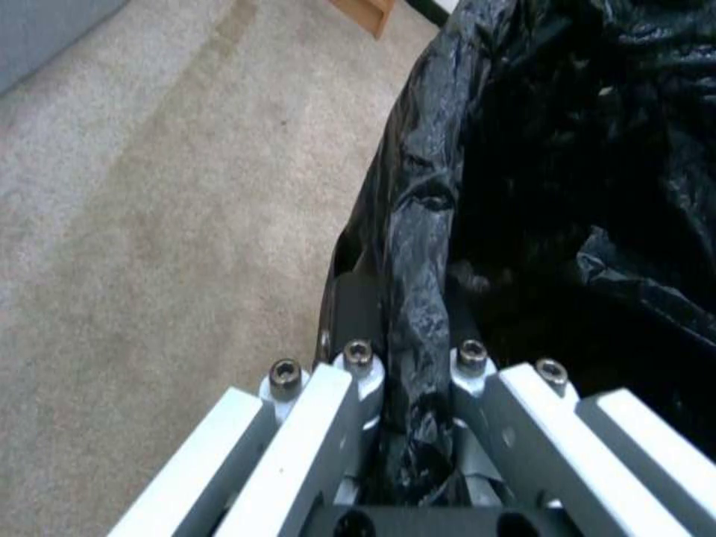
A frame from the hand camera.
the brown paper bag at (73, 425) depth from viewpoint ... Brown paper bag not found
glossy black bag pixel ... (567, 150)
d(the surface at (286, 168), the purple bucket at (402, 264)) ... Purple bucket not found
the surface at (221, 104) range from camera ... 23.4 inches
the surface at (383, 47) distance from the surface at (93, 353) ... 34.3 inches
